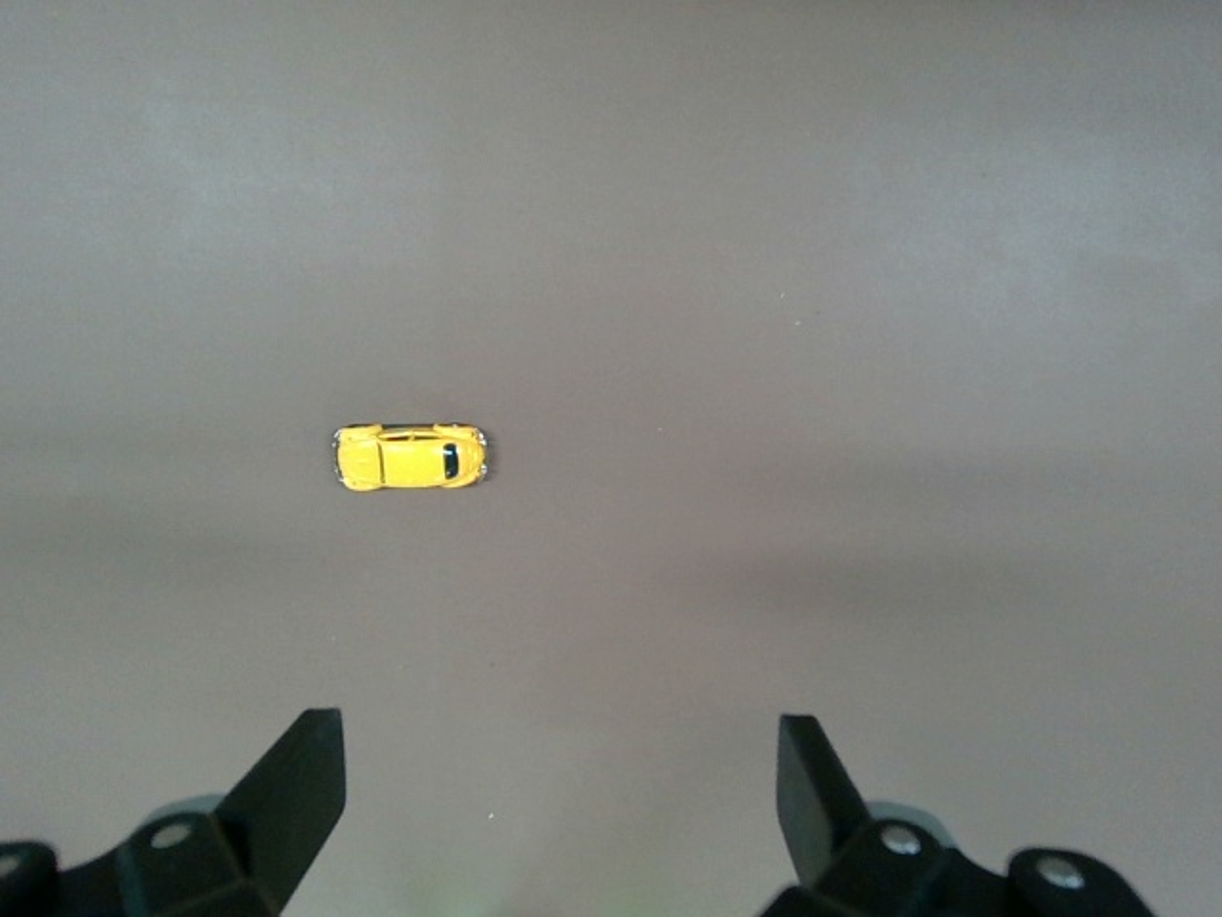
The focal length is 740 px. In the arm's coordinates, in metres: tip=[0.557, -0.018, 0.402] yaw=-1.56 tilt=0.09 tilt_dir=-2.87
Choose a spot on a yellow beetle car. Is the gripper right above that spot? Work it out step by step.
Yellow beetle car: at (379, 457)
Where the gripper would land: (583, 437)
Gap right in the image: about -0.147 m
Gap up in the image: about -0.009 m
Image right, in the arm's axes = (cos(yaw), sin(yaw)) = (cos(-1.56), sin(-1.56)) = (0.011, -1.000)
Image up, in the arm's axes = (-sin(yaw), cos(yaw)) = (1.000, 0.011)
Move = gap right * image right + gap up * image up = -0.147 * (0.011, -1.000) + (-0.009) * (1.000, 0.011) = (-0.011, 0.147) m
Goal = tip + move = (0.557, -0.018) + (-0.011, 0.147) = (0.546, 0.129) m
Length of the move = sqrt((-0.011)^2 + 0.147^2) = 0.147 m
Lined up (within 0.02 m)? 0.147 >= 0.02, so no
